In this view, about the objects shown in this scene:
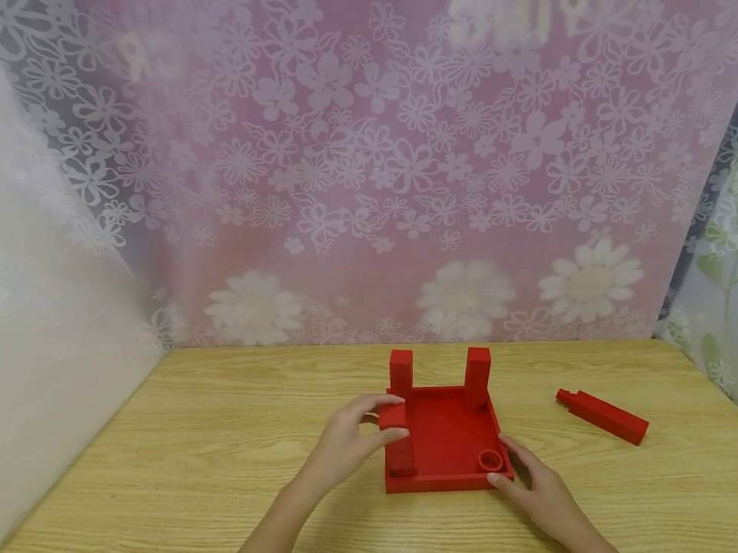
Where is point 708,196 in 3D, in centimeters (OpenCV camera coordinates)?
(56.6, -14.8, 56.0)

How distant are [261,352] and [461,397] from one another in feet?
1.312

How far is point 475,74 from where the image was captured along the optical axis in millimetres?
469

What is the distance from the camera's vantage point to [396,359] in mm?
523

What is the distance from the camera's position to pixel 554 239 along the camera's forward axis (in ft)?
1.936

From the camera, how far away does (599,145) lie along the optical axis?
508 mm

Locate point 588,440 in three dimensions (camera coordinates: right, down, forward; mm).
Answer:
(317, 265, 505)

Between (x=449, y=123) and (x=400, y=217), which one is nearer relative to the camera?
(x=449, y=123)

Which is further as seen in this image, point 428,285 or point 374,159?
point 428,285

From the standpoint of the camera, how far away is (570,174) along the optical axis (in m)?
0.534

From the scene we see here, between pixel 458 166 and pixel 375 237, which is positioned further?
pixel 375 237

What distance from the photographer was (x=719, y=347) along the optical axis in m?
0.559

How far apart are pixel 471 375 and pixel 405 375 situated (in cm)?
9.8

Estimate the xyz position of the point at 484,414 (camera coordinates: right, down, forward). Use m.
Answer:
(0.171, 0.225, 0.527)

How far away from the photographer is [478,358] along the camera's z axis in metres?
0.517

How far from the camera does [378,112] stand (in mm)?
516

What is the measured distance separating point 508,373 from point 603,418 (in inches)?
6.33

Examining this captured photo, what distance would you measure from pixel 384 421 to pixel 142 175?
0.538 metres

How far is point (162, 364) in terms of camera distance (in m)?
0.736

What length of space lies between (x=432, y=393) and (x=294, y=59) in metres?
0.543

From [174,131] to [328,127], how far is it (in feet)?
0.683
